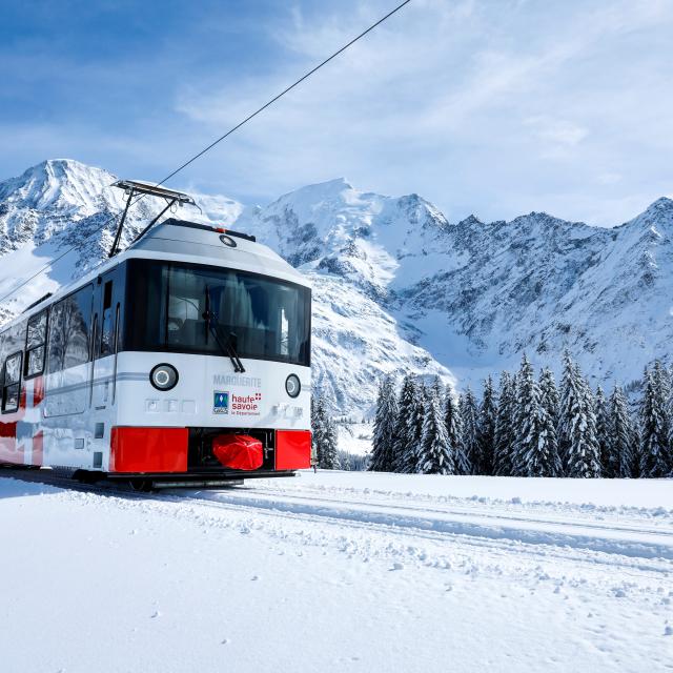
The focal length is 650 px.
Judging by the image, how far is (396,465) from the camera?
45.2 metres

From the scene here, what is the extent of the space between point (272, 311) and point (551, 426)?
33730mm

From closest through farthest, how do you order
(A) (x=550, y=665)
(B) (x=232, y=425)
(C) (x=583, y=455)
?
1. (A) (x=550, y=665)
2. (B) (x=232, y=425)
3. (C) (x=583, y=455)

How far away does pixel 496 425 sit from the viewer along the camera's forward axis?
4603cm

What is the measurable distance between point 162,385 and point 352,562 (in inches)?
205

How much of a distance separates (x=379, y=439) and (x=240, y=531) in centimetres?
4557

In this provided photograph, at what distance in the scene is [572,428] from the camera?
4084 centimetres

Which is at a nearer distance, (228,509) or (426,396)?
(228,509)

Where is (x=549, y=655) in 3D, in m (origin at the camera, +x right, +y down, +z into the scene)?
(0.88, 1.31, 2.69)

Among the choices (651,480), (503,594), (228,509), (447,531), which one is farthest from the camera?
(651,480)

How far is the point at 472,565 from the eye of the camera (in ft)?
14.1

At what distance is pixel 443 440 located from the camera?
131ft

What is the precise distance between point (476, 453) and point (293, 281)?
1602 inches

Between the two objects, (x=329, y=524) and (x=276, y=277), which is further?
(x=276, y=277)

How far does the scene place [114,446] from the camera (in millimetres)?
8641

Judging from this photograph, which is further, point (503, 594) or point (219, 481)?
point (219, 481)

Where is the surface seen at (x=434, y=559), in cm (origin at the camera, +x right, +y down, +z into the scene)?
(68, 154, 450)

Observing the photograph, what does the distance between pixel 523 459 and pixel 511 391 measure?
6.81 meters

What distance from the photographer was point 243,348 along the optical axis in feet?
31.8

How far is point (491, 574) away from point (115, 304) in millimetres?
7094

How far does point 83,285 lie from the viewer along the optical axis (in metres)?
10.7

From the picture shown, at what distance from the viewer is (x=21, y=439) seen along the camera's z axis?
1323 centimetres

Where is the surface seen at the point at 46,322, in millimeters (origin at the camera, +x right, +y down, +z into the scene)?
(-5535, -271, 12469)
